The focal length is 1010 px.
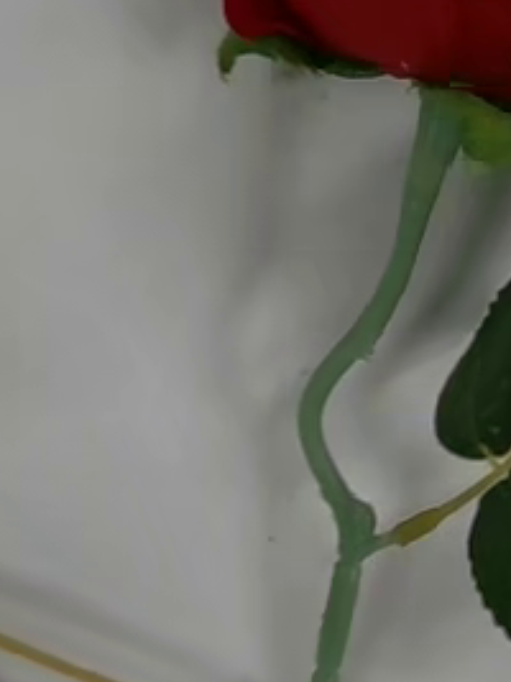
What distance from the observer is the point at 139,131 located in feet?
0.571

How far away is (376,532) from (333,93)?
0.086 metres

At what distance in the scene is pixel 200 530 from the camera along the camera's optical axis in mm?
201

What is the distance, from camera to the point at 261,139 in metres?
0.175

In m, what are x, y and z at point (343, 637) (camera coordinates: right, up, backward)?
(0.019, -0.063, -0.211)

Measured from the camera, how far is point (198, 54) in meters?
0.170

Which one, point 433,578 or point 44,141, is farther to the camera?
point 433,578

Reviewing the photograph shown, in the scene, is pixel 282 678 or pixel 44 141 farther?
pixel 282 678

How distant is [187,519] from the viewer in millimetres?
200

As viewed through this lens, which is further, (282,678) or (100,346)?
(282,678)

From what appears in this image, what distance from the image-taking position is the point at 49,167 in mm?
176

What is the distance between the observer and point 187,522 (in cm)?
20.1

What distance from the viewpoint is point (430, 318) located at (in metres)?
0.186

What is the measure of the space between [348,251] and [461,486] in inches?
2.11

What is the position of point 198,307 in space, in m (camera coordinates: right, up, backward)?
(-0.011, 0.006, -0.185)

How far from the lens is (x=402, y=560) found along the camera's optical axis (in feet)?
0.670

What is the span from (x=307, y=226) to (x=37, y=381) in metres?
0.059

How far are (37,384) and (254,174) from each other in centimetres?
5.7

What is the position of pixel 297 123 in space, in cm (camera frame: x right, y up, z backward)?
(0.7, 3.7, -17.4)

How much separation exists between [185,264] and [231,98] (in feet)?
0.098

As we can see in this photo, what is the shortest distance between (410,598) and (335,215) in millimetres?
83
